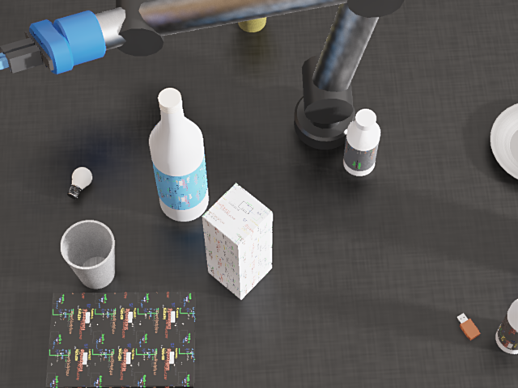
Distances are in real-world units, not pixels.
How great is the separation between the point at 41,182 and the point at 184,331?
35.0 cm

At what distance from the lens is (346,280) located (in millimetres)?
1682

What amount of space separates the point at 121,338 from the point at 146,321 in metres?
0.044

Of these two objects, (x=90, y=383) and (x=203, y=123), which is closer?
(x=90, y=383)

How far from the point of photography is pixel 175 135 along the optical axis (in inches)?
60.21

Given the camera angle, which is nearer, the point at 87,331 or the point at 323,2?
the point at 323,2

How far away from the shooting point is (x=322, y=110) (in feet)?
5.537

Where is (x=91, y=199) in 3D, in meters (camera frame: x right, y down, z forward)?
(-0.262, 0.008, 1.745)

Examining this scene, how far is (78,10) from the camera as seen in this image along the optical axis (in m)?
1.910

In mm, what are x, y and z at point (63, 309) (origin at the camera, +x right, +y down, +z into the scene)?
(-287, 169, 1637)

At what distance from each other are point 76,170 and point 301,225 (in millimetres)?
360

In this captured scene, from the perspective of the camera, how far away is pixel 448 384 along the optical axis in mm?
1608

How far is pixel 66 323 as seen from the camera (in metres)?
1.627

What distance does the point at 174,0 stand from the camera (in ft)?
5.371

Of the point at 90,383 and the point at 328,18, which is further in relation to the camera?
the point at 328,18

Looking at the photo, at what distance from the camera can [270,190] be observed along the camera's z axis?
175.1 centimetres

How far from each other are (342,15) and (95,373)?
613 millimetres
